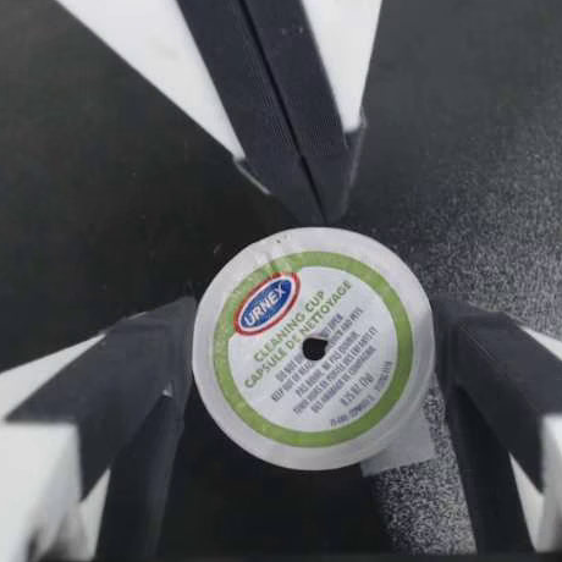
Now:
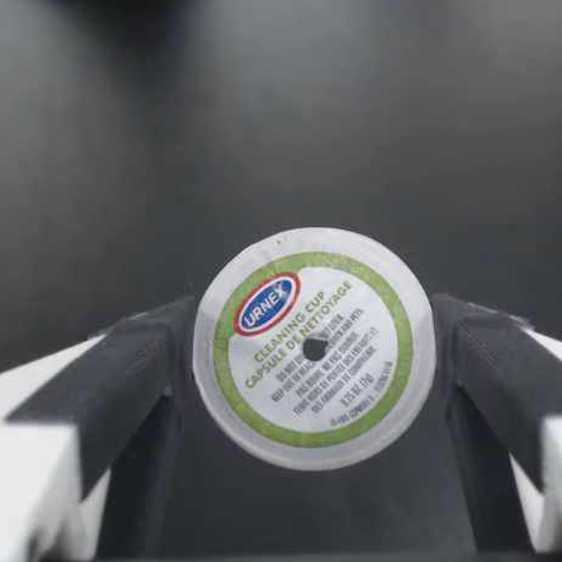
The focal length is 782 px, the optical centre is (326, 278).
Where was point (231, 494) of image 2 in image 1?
[122, 188]
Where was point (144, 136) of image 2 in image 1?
out of view
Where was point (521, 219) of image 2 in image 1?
out of view
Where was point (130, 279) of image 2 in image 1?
out of view
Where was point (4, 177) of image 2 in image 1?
out of view
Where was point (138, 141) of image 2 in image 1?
out of view
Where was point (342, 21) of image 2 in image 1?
out of view
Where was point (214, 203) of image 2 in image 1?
out of view
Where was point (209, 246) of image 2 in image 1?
out of view
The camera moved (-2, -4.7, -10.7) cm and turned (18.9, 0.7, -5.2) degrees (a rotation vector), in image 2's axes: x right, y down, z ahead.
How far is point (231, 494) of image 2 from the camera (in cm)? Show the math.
Match in image 1: (122, 188)
Lens distortion: small
Corrected for the turn = (122, 188) rotated by (-18.9, -0.7, 5.2) degrees = (106, 430)
Shift in x = 106 - 231 = -125 px
Pixels from centre = 106 - 326 = -220 px
Depth = (focal length · move right - pixels from centre · move ahead) / shift = (782 · (-2) - (-220) · (-10.7)) / (-125) = (-1564 - 2354) / (-125) = -3918 / (-125) = 31.3 cm
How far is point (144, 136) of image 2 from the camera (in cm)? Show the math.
Match in image 1: out of view, so can't triangulate
Depth ≈ 42.0 cm
